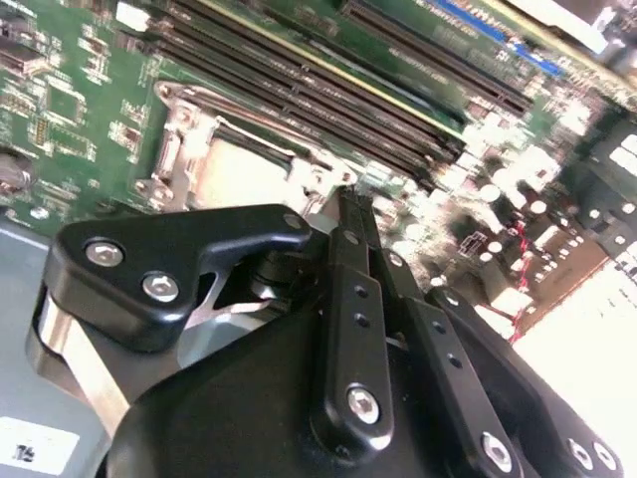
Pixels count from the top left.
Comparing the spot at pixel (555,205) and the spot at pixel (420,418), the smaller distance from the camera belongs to the spot at pixel (420,418).
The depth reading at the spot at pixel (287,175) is 0.20 meters.
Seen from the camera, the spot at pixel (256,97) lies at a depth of 0.18 meters.
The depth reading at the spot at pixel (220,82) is 0.17 meters.
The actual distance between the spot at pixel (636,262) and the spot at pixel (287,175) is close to 0.16 meters.
